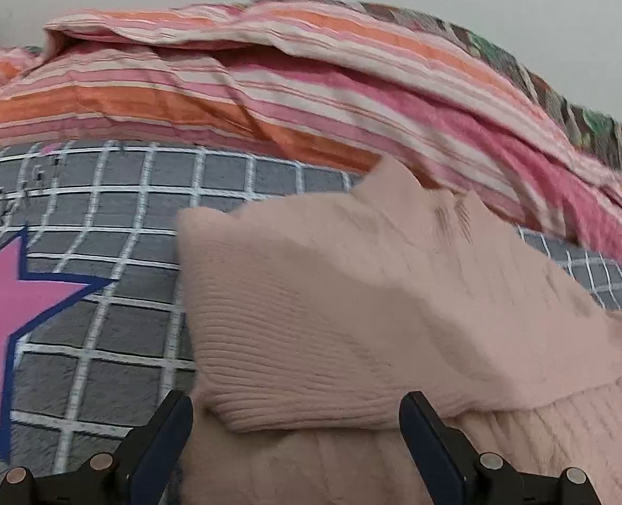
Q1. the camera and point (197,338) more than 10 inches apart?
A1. Nope

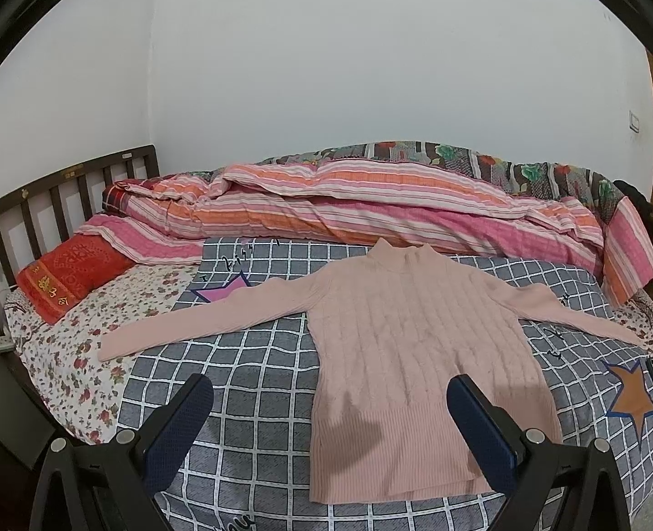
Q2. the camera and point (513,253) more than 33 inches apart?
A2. Nope

